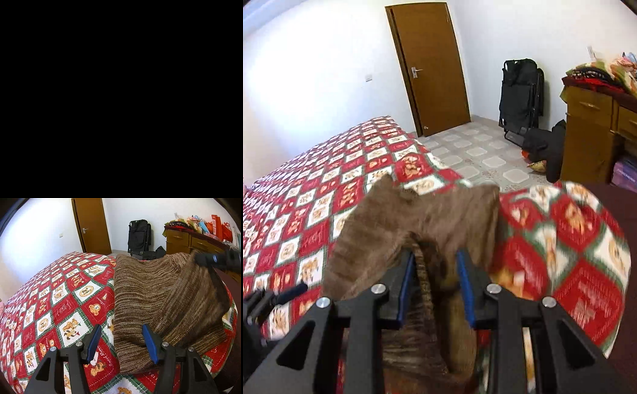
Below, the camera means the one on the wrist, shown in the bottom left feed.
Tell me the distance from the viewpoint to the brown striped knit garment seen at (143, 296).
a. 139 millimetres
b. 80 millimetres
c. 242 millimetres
a.
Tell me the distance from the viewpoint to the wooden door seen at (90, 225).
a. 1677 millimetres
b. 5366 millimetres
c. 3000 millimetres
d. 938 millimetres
a.
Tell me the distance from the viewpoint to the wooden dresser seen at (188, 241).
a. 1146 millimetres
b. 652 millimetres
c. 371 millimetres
b.
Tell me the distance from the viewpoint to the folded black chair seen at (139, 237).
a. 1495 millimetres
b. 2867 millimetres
a.
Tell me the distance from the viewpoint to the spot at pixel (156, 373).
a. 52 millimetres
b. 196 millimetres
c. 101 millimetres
c.
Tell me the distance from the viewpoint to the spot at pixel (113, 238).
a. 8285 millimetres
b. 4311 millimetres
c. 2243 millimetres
c.
